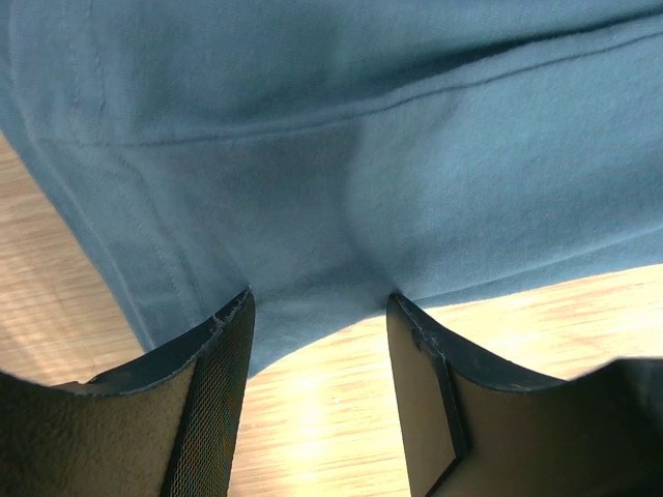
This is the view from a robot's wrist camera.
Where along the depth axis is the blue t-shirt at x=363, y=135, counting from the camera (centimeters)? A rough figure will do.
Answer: ~12 cm
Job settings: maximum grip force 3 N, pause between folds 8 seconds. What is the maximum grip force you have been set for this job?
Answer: 3 N
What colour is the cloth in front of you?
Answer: Greyish blue
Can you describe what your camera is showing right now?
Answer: A piece of fabric with stitched seams is spread over a light wooden surface, with two dark gripper fingers at its near edge.
